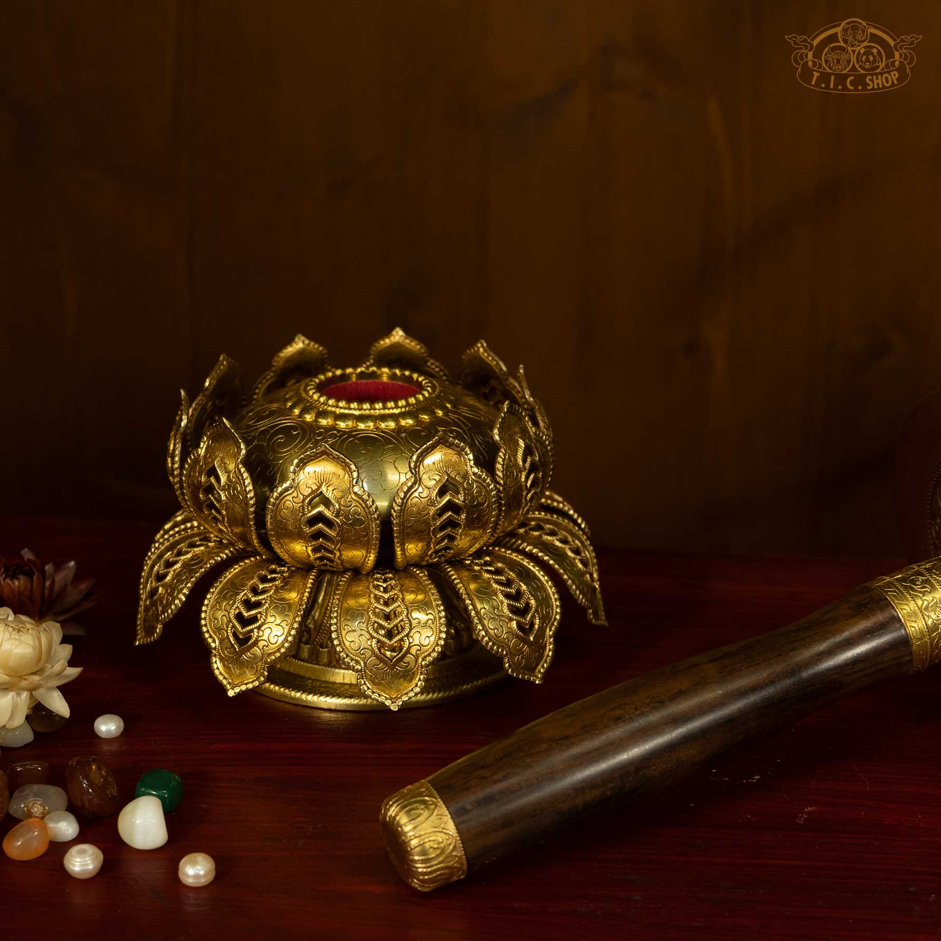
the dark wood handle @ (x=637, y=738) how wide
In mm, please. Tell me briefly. From the image, the width of the dark wood handle @ (x=637, y=738) is estimated at 25 mm.
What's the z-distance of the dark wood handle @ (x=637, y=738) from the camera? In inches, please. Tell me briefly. The range from the camera to the dark wood handle @ (x=637, y=738) is 18.7 in.
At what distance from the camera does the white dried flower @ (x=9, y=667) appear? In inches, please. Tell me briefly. The depth of the white dried flower @ (x=9, y=667) is 19.9 in.
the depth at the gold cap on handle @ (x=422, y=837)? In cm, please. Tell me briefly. The gold cap on handle @ (x=422, y=837) appears at a camera distance of 45.4 cm.
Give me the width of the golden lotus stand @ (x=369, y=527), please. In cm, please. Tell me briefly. To grasp the golden lotus stand @ (x=369, y=527), the gripper must open about 10.8 cm.
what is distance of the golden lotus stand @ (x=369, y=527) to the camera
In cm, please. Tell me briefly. The camera sees the golden lotus stand @ (x=369, y=527) at a depth of 51.0 cm.
